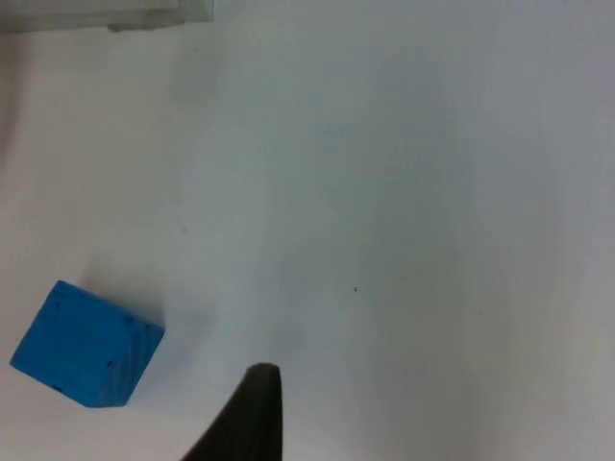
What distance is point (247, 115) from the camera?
0.384 metres

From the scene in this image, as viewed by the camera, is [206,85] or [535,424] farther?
[206,85]

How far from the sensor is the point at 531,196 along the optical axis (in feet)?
1.172

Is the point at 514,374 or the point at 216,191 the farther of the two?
the point at 216,191

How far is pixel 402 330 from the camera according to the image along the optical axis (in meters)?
0.342

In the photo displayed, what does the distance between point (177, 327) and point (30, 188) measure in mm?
135

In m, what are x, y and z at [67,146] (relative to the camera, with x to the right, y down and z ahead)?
(-0.156, -0.066, 0.386)

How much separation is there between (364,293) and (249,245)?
77 mm

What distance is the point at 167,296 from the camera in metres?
0.356

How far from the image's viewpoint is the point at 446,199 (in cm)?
36.0

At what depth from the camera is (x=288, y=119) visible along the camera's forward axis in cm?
38.1

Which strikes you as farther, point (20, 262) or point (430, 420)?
point (20, 262)

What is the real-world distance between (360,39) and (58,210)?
226mm

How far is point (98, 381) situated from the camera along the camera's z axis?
0.294 meters

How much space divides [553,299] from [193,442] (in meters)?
0.221

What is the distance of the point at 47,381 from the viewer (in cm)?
29.6

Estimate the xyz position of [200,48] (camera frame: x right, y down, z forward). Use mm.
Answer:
(-72, -135, 398)

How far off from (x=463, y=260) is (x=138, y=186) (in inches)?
8.18

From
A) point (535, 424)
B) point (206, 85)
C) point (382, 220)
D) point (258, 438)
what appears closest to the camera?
point (258, 438)

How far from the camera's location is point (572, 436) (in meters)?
0.322

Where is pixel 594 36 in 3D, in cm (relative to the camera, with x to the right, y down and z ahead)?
(18.6, -13.6, 38.1)

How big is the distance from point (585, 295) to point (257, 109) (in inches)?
9.07

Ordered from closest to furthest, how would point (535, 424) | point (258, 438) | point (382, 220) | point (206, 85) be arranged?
point (258, 438) < point (535, 424) < point (382, 220) < point (206, 85)
